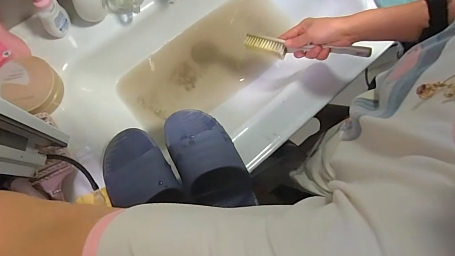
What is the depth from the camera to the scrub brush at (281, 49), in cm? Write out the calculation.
Edge pixels: (244, 43), (370, 56)
True size parallel to the image plane ≈ 23.9 cm
Size in pixels = sqrt((370 - 244)^2 + (56 - 43)^2) = 127 px
Focal length ≈ 290 px
Distance from the camera = focal length * true size / size in pixels = 290 * 23.9 / 127 = 54.6 cm
